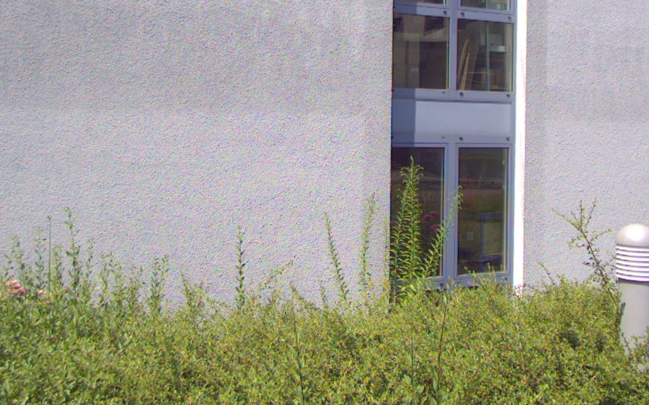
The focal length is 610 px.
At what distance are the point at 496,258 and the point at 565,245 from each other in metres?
0.88

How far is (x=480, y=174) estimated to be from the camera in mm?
8721

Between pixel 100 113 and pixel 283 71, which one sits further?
pixel 283 71

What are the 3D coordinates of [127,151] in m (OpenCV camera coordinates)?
(-1.95, -0.49, 5.94)

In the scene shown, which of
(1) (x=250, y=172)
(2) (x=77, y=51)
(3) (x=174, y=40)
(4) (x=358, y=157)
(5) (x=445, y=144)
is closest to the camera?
(2) (x=77, y=51)

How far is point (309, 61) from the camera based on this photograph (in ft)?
21.7

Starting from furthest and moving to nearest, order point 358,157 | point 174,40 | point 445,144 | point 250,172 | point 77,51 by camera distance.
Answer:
point 445,144 > point 358,157 > point 250,172 > point 174,40 > point 77,51

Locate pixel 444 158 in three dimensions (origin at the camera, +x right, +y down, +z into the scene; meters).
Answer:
(1.46, -0.53, 7.65)

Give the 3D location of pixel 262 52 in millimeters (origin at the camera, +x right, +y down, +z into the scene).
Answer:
(-659, -1526, 6385)

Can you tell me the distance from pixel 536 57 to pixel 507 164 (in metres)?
1.34

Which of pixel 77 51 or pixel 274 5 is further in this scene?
pixel 274 5

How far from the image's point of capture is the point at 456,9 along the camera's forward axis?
752cm

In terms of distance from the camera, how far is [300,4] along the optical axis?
6.50 metres

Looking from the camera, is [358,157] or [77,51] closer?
[77,51]

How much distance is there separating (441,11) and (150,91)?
368cm

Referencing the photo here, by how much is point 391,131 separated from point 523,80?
6.31ft

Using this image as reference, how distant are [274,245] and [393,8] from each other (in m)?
2.88

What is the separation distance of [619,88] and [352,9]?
4095mm

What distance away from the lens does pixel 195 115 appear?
20.1ft

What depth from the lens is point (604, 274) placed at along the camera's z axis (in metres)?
8.73

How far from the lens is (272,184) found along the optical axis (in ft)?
21.6

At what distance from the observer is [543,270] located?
8247 mm

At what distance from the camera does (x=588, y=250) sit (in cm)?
850
